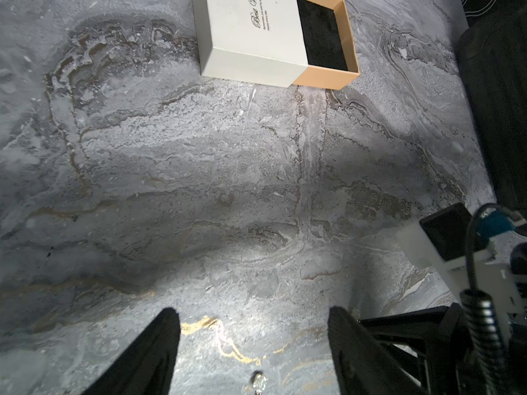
To aim the arm at the loose earring located at (260,383), jog it zero centimetres to the right and twelve centimetres down.
The approach depth from the fingertips to the loose earring located at (260,383) is about four centimetres.
